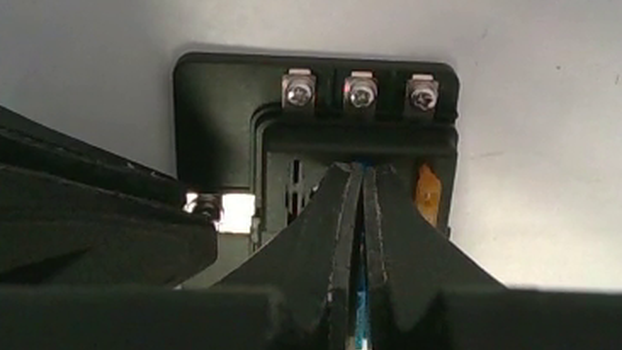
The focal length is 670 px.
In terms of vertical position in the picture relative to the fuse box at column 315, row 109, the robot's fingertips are further down.
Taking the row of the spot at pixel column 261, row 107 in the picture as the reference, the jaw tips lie below it.
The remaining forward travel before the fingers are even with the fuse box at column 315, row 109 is 17 mm.
